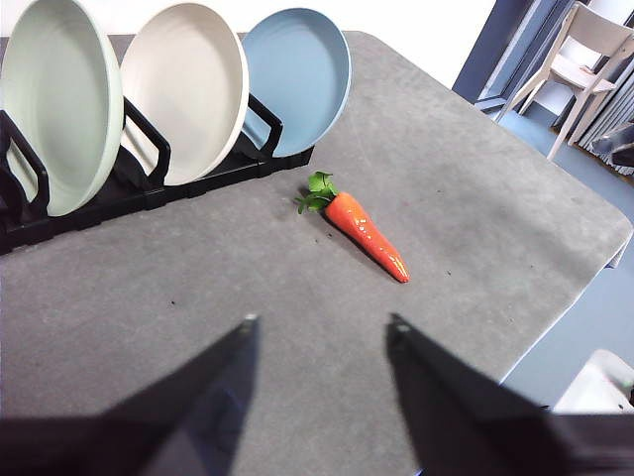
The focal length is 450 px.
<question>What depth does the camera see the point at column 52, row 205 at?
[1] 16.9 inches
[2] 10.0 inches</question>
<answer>[1]</answer>
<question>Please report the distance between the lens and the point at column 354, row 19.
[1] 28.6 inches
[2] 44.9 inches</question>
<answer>[2]</answer>
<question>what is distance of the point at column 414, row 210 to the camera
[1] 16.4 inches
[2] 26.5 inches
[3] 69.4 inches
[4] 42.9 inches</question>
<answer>[2]</answer>
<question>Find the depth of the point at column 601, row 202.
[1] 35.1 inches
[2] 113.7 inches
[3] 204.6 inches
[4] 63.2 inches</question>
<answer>[1]</answer>
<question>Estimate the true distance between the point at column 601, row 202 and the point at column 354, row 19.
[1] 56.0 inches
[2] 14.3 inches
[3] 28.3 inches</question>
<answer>[3]</answer>
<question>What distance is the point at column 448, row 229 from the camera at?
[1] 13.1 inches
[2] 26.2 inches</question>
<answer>[2]</answer>
